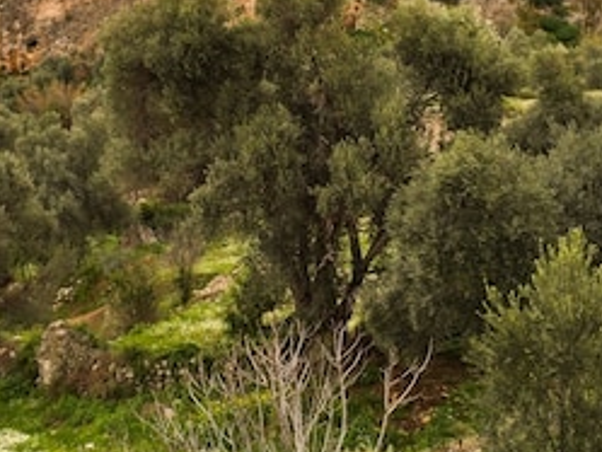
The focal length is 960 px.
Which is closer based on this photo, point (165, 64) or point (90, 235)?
point (165, 64)

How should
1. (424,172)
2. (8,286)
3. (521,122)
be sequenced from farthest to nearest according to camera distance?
1. (8,286)
2. (521,122)
3. (424,172)

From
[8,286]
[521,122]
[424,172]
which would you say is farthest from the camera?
[8,286]

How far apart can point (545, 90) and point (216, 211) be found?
1066 cm

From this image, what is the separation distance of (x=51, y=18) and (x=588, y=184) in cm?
4656

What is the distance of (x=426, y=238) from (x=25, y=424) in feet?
35.0

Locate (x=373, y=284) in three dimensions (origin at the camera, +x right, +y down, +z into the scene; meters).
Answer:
(1.38, 1.08, 18.59)

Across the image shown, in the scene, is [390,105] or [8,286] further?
[8,286]

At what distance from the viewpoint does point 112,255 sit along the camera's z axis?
105 feet

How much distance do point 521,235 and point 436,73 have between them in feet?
17.8

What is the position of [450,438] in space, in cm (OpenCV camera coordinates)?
(272, 383, 1790)

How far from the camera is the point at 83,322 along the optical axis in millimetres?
26852

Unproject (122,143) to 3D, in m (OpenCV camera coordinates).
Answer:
(-3.84, -1.78, 20.58)

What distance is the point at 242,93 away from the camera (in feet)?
64.5

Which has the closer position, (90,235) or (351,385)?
(351,385)

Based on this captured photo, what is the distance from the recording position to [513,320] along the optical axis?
11.8m

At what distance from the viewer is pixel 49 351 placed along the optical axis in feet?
77.5

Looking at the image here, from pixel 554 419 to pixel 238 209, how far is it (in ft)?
29.1

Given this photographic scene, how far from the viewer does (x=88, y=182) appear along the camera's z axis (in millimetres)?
31290

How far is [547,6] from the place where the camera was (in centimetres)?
6204

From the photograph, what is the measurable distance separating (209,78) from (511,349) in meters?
10.0

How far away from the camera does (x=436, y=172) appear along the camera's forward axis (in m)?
17.0

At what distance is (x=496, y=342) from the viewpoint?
12.1 meters
